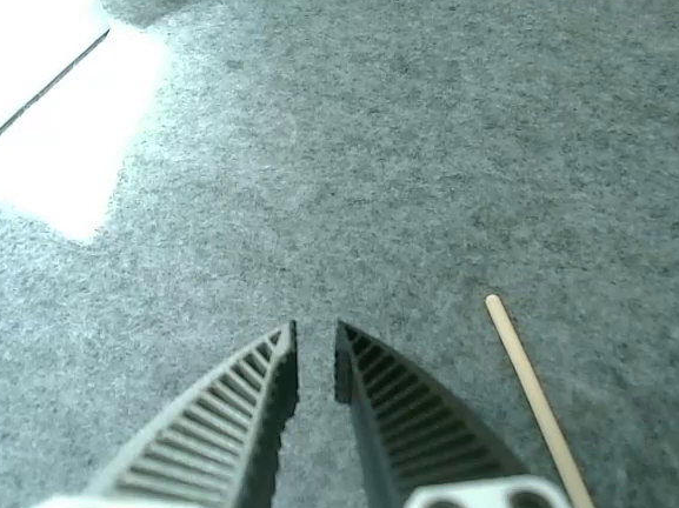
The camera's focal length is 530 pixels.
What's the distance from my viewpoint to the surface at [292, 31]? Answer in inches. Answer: Its depth is about 12.4 in.
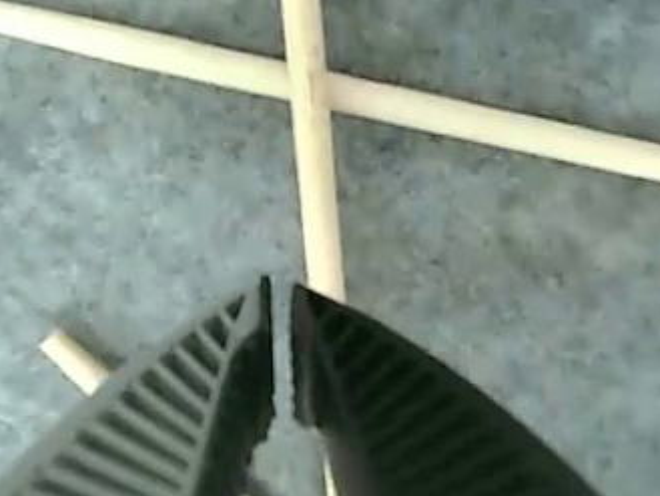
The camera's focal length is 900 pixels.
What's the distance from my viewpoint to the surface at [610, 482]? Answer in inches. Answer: Its depth is about 6.7 in.
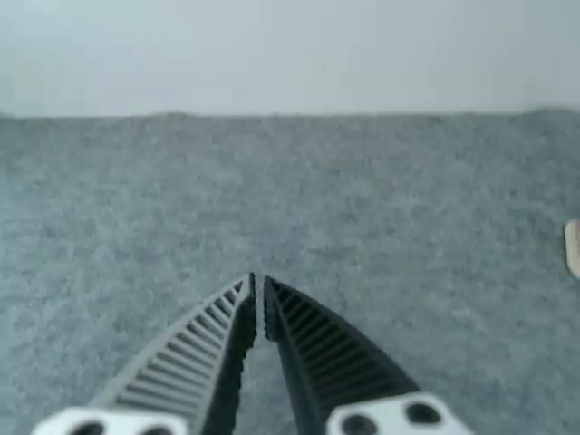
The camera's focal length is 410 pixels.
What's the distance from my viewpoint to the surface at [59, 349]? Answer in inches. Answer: Its depth is about 9.0 in.
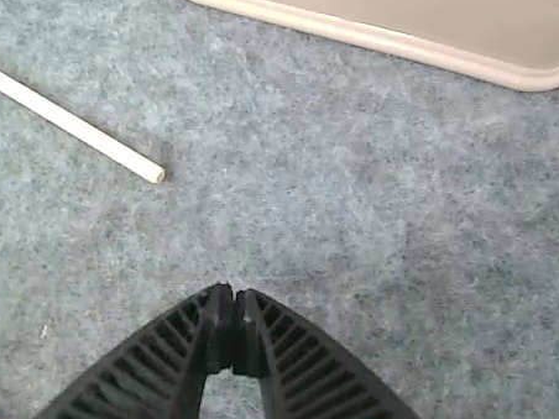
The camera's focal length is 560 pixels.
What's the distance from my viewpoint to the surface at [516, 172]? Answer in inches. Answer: Its depth is about 6.6 in.
